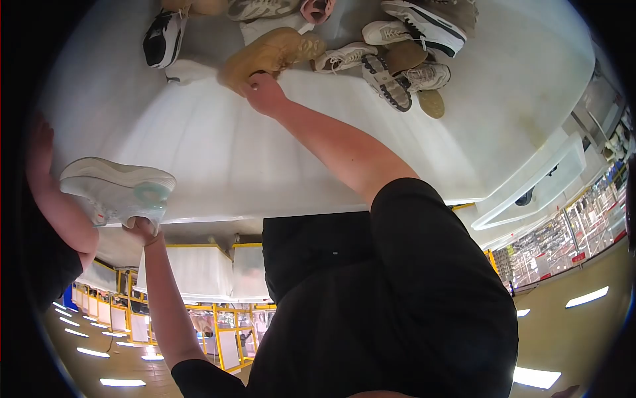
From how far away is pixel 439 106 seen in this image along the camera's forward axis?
691mm

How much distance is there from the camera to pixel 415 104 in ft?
2.419

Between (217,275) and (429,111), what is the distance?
8.139 feet

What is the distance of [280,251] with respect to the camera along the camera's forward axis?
0.510 m

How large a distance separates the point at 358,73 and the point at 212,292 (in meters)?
2.388

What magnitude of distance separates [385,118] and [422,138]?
141mm

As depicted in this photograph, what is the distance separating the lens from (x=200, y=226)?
2.200 meters

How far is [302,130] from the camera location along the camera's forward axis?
1.130ft

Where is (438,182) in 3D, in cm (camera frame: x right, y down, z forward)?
(31.5, -7.0, 54.7)

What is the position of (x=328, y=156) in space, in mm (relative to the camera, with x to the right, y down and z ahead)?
(-10, -83, 337)

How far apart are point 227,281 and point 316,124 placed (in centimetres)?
268.8

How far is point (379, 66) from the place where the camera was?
1.958 feet

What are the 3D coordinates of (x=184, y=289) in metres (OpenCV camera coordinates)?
(-1.883, 1.058, 1.883)

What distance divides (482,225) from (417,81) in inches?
32.56

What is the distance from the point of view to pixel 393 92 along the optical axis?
613 millimetres

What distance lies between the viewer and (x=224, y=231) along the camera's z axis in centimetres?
229.3

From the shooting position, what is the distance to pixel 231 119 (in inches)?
17.48
